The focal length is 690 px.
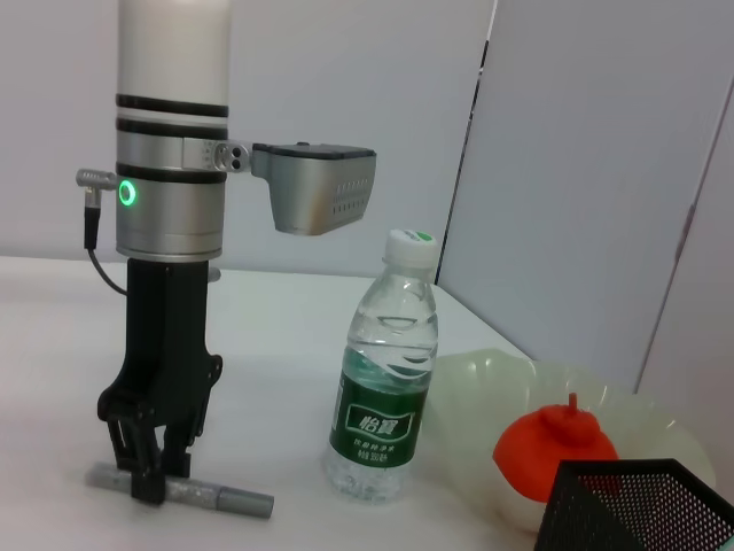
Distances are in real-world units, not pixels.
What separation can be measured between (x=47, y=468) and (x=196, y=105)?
0.828 ft

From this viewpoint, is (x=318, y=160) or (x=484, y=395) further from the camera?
(x=484, y=395)

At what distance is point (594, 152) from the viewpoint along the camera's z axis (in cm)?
69.4

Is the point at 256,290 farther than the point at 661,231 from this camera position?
Yes

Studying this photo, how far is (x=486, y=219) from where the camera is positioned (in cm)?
87.2

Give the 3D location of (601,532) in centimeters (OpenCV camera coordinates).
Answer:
(9.8, 11.0, 30.3)

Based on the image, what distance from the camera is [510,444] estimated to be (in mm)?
477

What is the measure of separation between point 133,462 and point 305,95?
0.550 m

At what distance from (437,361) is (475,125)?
0.438 meters

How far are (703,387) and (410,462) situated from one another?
0.849 feet

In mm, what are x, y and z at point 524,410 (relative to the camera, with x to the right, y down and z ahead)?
(126, 112, 587)

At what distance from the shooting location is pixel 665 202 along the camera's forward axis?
606 millimetres

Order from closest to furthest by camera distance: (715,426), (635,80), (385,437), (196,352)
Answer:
(196,352) < (385,437) < (715,426) < (635,80)

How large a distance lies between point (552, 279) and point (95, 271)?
0.502 m

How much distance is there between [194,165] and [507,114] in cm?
57.0

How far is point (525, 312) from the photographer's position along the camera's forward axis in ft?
2.581

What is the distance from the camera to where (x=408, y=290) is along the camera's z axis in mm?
435

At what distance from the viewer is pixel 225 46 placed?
1.141ft

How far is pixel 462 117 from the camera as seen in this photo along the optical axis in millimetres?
913

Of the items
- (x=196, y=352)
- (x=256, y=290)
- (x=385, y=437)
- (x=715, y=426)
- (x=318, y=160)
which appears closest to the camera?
(x=318, y=160)

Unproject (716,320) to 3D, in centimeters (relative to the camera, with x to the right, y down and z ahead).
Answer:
(26.8, 3.4, 55.2)

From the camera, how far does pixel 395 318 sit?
1.420 feet

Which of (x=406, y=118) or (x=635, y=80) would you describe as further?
(x=406, y=118)
